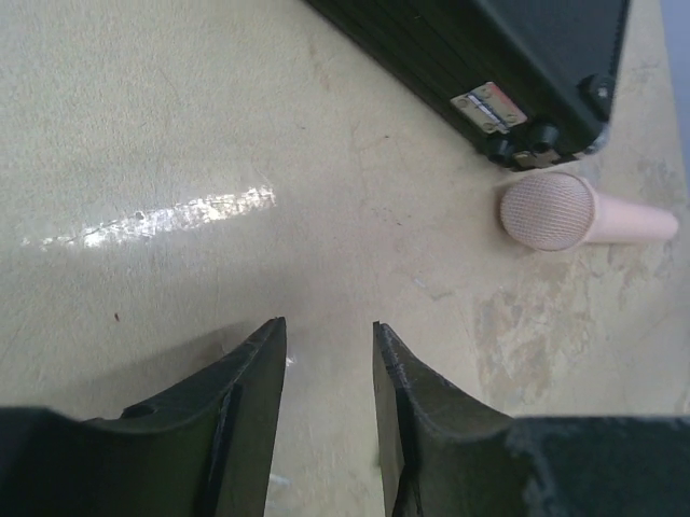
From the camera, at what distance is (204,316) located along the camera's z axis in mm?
157

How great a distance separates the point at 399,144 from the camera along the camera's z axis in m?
0.216

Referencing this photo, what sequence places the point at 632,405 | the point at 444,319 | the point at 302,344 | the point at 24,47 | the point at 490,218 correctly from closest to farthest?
the point at 24,47
the point at 302,344
the point at 444,319
the point at 490,218
the point at 632,405

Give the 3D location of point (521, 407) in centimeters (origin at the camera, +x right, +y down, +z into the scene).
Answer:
(11.0, 9.4, 27.0)

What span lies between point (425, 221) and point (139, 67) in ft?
0.479

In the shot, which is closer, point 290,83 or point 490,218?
point 290,83

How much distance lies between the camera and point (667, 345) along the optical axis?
1.362ft

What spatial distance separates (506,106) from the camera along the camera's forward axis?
8.02 inches

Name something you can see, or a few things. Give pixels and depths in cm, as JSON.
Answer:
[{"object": "pink microphone", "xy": [550, 211], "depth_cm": 23.3}, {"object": "metal latch", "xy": [492, 108], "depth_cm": 20.8}]

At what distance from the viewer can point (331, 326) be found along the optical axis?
189 millimetres

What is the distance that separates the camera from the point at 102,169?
0.140 metres

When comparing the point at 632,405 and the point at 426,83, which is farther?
the point at 632,405

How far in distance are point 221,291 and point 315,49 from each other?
116 millimetres

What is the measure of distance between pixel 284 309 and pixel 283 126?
0.078 m

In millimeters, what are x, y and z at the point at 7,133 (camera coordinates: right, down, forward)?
(-104, -39, 125)

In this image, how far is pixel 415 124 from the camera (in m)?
0.223

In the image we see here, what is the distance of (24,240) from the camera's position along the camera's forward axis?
12.7cm

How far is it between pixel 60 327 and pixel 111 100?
0.077 meters
